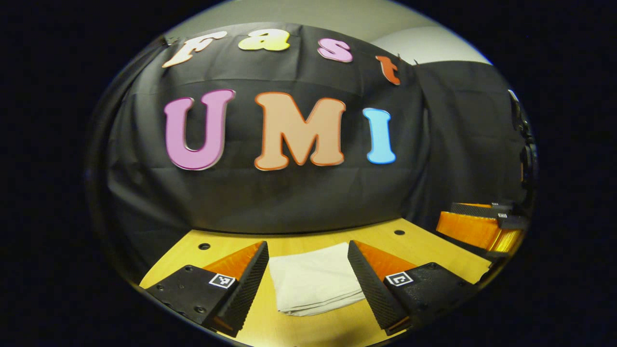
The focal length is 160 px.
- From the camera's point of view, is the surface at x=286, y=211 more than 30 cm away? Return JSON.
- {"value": true}
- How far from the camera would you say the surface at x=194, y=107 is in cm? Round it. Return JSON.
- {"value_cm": 37}
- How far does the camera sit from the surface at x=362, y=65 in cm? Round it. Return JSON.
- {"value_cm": 51}
